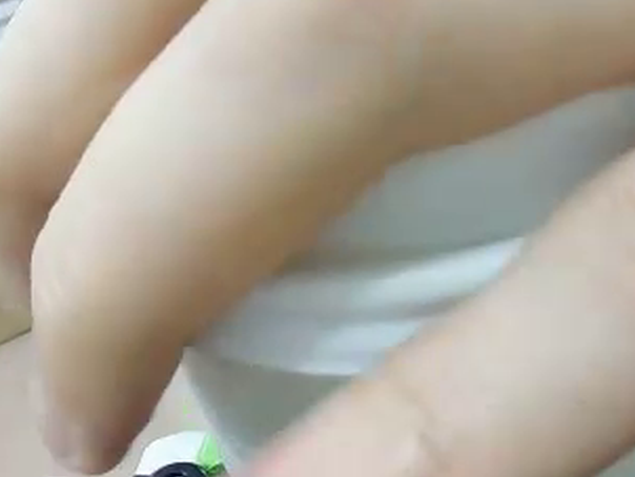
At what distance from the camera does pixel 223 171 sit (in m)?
0.07

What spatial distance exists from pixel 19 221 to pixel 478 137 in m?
0.06

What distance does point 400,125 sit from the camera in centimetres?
6.9

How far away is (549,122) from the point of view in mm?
71

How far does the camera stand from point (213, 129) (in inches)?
2.73

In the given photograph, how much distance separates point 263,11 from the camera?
6.7 centimetres

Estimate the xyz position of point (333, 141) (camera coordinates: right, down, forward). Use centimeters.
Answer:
(0.1, -0.9, 6.9)

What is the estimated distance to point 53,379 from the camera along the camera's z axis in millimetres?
84

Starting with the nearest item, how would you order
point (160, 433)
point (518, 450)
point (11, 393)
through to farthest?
point (518, 450) < point (160, 433) < point (11, 393)

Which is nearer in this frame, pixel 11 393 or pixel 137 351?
pixel 137 351

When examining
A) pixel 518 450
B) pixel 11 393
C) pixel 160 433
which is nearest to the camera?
pixel 518 450

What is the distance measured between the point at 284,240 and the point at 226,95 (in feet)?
0.05

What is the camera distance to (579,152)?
72 millimetres

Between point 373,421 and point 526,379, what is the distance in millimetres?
15

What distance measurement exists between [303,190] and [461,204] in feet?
0.05

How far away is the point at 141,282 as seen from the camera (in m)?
0.07

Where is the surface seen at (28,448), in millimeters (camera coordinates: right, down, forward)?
(-141, 102, 345)

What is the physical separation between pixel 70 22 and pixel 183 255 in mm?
30

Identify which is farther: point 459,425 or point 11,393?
point 11,393

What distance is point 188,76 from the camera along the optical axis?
2.77 inches

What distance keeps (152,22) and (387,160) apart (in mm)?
31

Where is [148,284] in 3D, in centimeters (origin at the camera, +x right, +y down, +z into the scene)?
(-1.7, 0.5, 7.5)

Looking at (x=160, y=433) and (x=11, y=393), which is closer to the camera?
(x=160, y=433)
